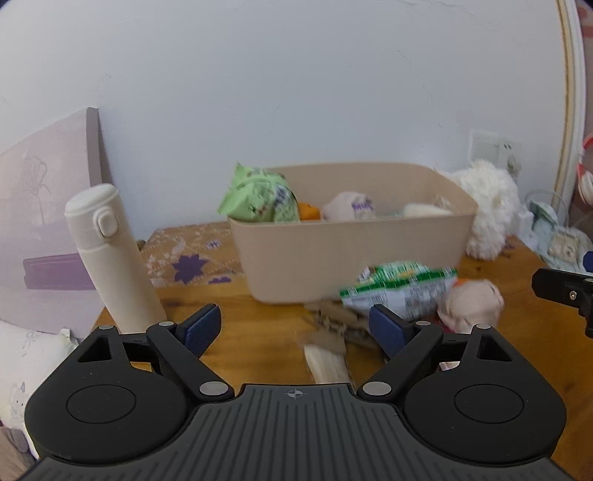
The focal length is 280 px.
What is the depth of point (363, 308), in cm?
23.5
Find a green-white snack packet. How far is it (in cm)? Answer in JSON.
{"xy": [400, 289], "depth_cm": 22.4}
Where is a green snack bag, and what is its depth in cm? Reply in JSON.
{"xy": [259, 196], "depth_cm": 28.2}
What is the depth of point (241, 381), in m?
0.24
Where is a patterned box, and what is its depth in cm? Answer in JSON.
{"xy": [189, 255], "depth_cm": 44.0}
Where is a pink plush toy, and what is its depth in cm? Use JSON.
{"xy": [470, 303], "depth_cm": 21.8}
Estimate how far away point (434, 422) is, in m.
0.04
